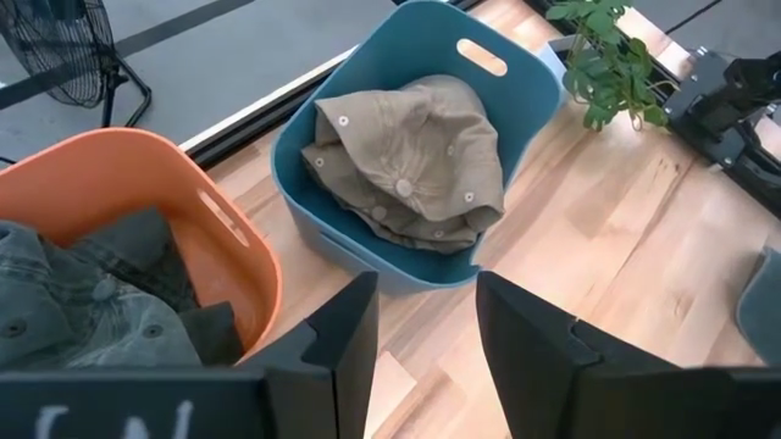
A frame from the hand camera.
Q: Which direction in the image, down or up, should the orange basket seen at x=232, y=244 be moved toward the tan hat seen at x=409, y=159?
A: up
Q: Toward which side of the frame must the orange basket seen at x=232, y=244 be moved to get to the tan hat seen at x=409, y=159? Say left or right.
A: right
